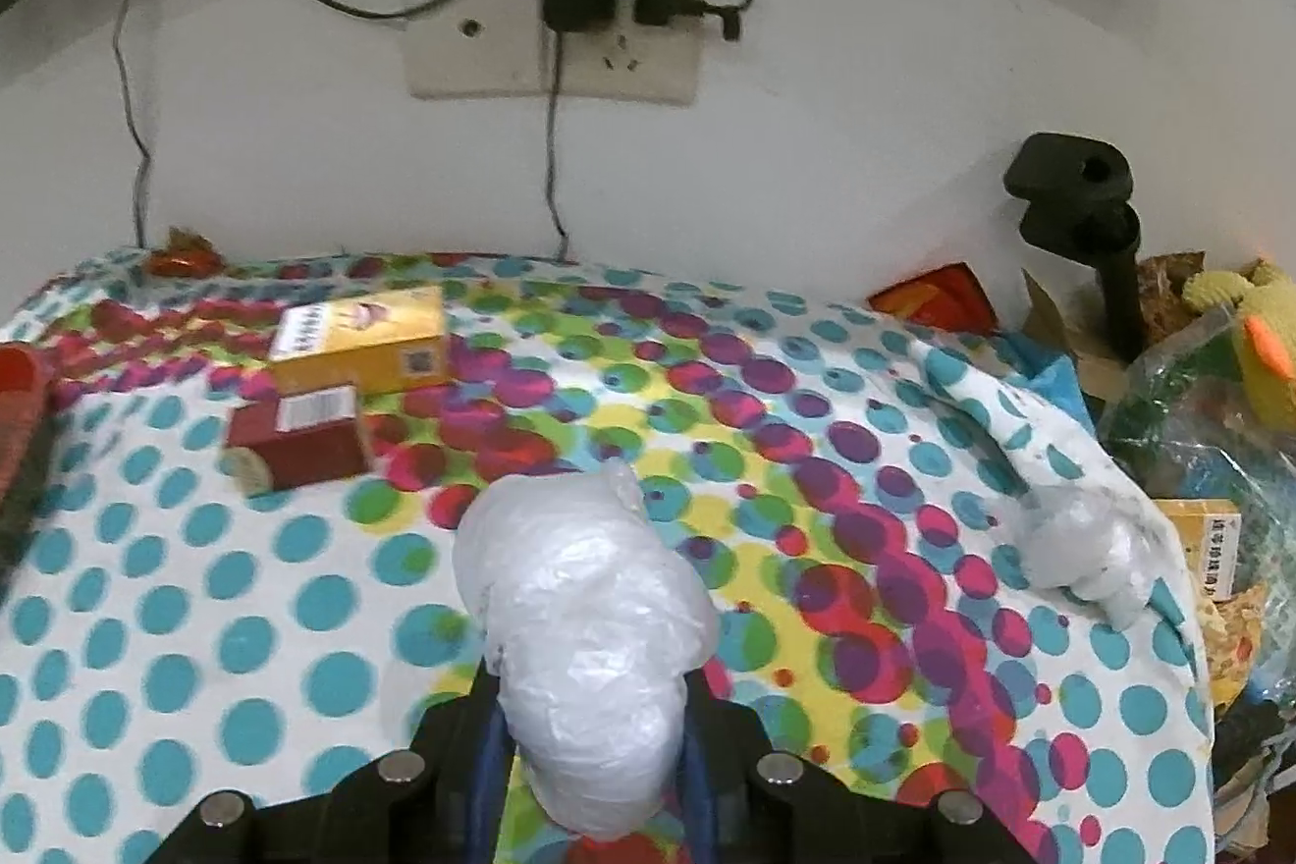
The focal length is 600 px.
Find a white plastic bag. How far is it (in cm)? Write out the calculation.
Location: (590, 617)
Endpoints: (501, 679), (711, 602)
Span in the image = √((711 - 501)² + (679 - 602)²) = 224 px
Real span ≈ 3.8 cm
Depth = focal length × real span / span in the image = 600 × 3.8 / 224 = 10.2 cm
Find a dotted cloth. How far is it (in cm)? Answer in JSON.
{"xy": [182, 638], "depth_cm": 18.5}
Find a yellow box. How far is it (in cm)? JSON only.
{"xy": [383, 342], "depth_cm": 26.2}
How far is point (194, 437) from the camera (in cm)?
26.0
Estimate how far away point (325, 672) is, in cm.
18.3
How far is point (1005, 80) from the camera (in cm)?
22.6
